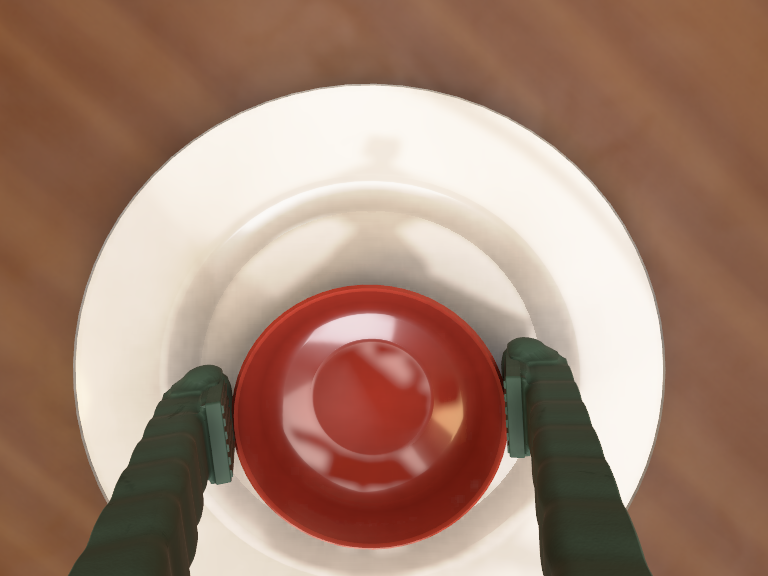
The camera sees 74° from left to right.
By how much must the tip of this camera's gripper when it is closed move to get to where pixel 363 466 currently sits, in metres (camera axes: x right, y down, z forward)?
(-0.003, 0.040, 0.022)

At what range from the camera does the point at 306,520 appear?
0.230m

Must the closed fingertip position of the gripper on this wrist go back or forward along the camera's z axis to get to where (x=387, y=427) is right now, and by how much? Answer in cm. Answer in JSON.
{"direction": "forward", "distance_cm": 2.1}

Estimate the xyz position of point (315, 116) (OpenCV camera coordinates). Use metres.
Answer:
(-0.030, -0.076, 0.225)

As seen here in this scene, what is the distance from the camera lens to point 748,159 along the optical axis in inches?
9.71

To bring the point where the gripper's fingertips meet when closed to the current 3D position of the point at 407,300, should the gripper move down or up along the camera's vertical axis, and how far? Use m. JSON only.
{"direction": "up", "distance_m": 0.043}

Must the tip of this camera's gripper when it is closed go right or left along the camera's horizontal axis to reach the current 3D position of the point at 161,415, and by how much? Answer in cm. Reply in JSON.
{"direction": "left", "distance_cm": 7.5}

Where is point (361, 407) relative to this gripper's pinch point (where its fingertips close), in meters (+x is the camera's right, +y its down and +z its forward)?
(-0.004, 0.010, 0.019)

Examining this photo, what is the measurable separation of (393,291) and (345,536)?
0.114 metres

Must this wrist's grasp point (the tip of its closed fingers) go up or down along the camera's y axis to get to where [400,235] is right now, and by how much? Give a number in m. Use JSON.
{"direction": "up", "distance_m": 0.074}

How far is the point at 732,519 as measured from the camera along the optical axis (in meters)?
0.272

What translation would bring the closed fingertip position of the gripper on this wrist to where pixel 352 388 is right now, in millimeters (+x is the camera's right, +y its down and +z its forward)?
(-8, 0, 18)

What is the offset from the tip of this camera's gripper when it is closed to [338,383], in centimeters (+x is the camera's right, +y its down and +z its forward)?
(-1.5, -0.2, 1.8)

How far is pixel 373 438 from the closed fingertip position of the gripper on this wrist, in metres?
0.034

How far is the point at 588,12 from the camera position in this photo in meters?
0.237

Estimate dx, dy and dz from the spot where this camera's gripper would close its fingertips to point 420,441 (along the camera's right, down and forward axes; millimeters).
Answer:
(25, 27, 21)

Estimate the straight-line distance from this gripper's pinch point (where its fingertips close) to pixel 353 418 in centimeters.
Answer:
2.7

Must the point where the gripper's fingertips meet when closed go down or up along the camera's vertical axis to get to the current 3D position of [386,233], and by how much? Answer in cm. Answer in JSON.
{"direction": "up", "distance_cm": 7.5}

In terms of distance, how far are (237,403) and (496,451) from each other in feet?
0.375

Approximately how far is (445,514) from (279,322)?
0.114 metres
